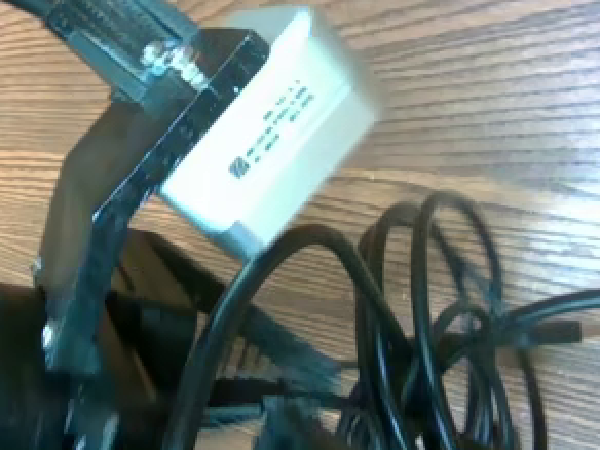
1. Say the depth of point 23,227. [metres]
0.487
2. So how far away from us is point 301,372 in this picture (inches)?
8.8
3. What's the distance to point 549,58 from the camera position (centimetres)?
34.4
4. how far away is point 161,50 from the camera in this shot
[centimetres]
13.5
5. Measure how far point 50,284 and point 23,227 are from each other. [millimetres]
386
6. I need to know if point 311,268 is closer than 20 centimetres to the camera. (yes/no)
no
